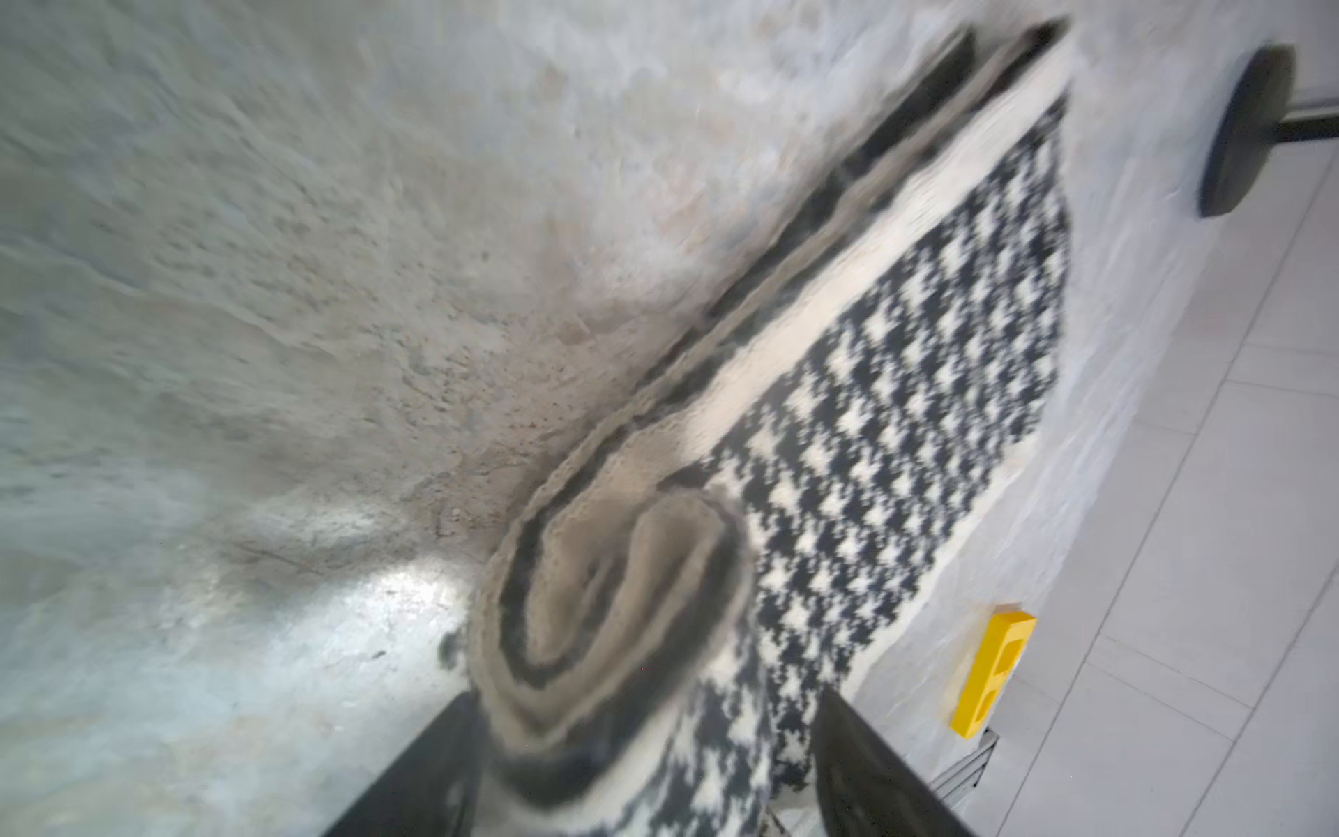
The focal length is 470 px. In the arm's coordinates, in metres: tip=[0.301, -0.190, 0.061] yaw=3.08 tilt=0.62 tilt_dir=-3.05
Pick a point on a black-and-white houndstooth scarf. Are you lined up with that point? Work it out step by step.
Black-and-white houndstooth scarf: at (783, 588)
Where the gripper would land if it went straight down: (551, 565)
Error right in the picture ≈ 0.081 m
Error up in the picture ≈ -0.033 m
Picture right, in the arm's axes = (cos(yaw), sin(yaw)) = (cos(3.08), sin(3.08)) = (-0.998, 0.062)
Picture up, in the arm's axes = (-sin(yaw), cos(yaw)) = (-0.062, -0.998)
Move = error right × picture right + error up × picture up = 0.081 × (-0.998, 0.062) + (-0.033) × (-0.062, -0.998) = (-0.079, 0.038) m
Target = tip + move = (0.301, -0.190) + (-0.079, 0.038) = (0.222, -0.152) m
Length of the move = √((-0.079)² + 0.038²) = 0.088 m
Lined up (within 0.02 m)? 0.088 ≥ 0.02, so no
